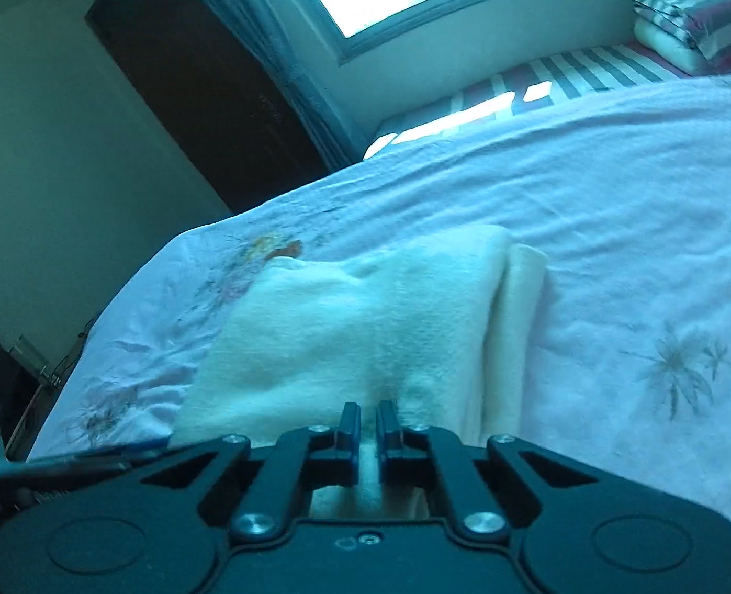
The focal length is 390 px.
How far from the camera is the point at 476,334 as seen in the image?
17.4cm

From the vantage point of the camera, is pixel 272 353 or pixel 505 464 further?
pixel 272 353

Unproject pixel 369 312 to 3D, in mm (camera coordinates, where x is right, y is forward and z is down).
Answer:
(2, 212, 8)

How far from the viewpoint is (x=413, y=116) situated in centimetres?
171.3

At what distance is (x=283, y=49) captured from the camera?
5.224ft

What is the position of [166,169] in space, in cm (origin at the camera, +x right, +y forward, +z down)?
(-129.0, 222.4, -84.7)

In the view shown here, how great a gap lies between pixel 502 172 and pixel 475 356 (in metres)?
0.240

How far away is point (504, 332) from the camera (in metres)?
0.188

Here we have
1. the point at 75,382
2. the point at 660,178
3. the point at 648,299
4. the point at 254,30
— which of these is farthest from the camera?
the point at 254,30

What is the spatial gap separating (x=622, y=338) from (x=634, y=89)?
1.197 ft

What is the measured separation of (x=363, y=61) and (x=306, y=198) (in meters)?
1.520

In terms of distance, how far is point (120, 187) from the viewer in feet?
6.405

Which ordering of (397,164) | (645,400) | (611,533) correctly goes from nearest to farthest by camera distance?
(611,533) → (645,400) → (397,164)

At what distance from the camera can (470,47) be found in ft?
5.014

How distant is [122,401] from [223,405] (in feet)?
1.120

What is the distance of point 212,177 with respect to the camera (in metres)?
2.422

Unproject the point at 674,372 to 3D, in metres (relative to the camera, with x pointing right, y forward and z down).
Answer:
(0.148, 0.142, 0.033)

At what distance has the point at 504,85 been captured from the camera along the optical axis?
4.678 feet

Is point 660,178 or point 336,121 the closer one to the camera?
point 660,178

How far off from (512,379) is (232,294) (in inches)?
14.92

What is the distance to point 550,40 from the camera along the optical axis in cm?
137.6

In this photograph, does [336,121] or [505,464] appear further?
[336,121]

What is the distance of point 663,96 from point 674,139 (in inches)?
4.49
